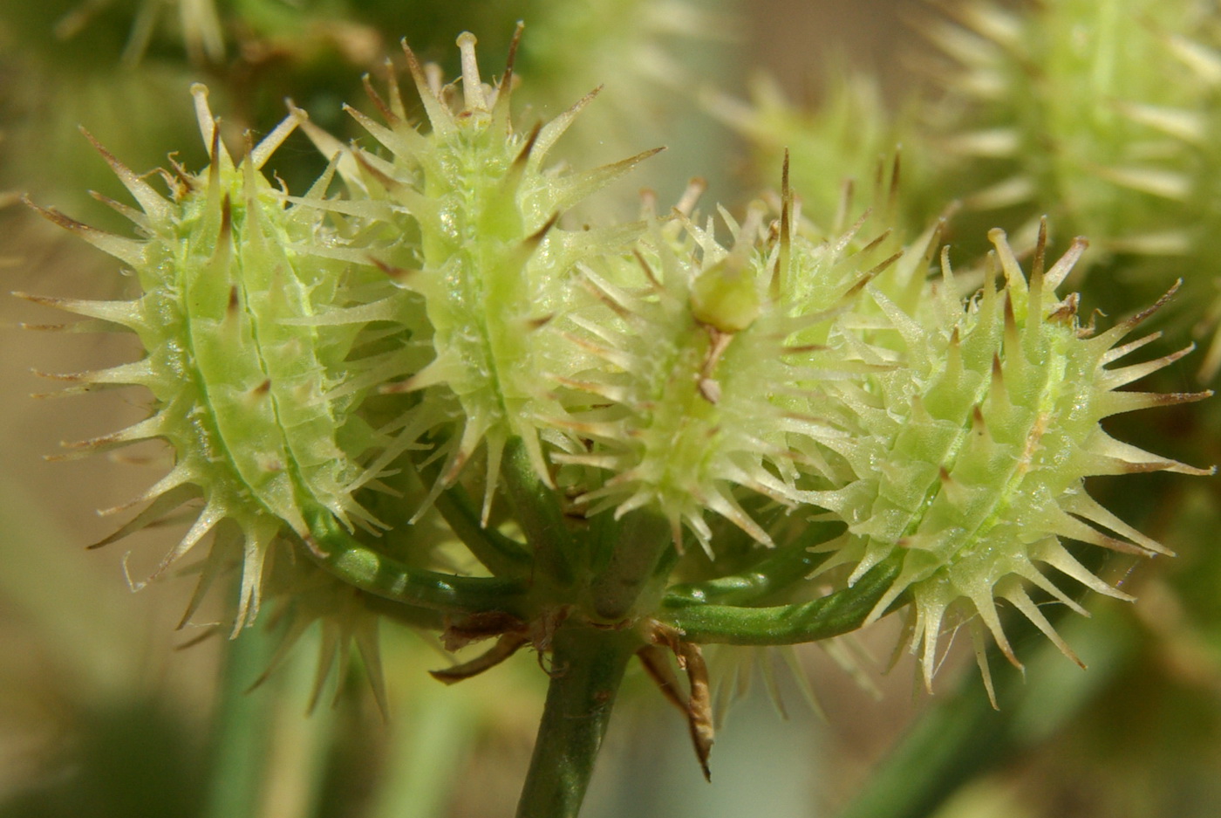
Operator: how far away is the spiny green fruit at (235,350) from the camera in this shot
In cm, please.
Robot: About 3.9 centimeters
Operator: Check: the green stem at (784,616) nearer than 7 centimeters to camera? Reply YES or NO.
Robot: YES
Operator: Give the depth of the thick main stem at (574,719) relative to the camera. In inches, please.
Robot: About 1.6 inches
